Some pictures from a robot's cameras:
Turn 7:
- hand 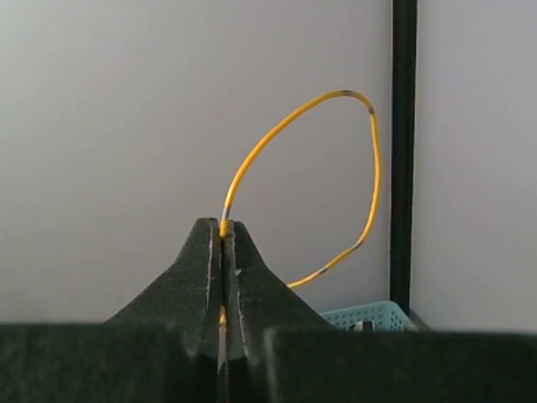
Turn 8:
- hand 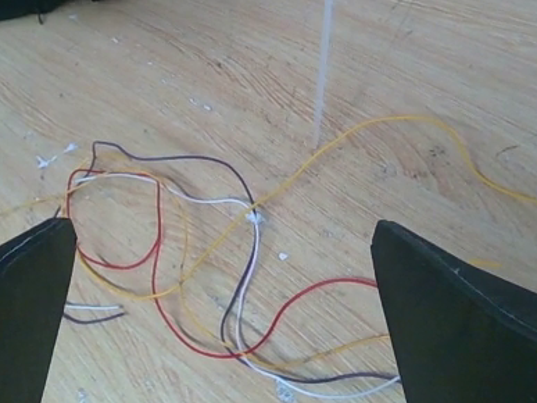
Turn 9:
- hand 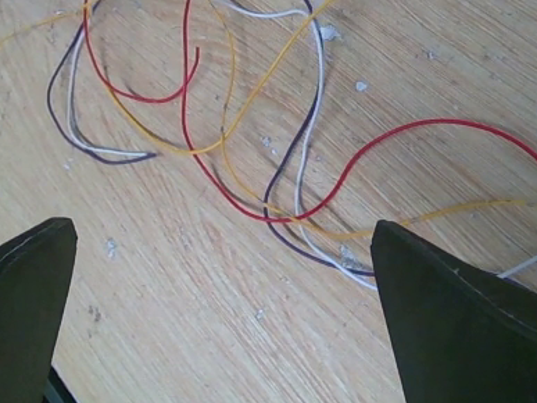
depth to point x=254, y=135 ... 28.5 cm
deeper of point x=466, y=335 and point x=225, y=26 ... point x=225, y=26
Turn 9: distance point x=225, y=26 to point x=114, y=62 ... 7.8 cm
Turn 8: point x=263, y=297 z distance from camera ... 36.3 cm
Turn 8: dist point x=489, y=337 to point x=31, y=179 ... 43.8 cm
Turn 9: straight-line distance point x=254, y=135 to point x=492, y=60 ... 11.8 cm
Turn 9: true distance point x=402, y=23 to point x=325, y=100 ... 5.2 cm
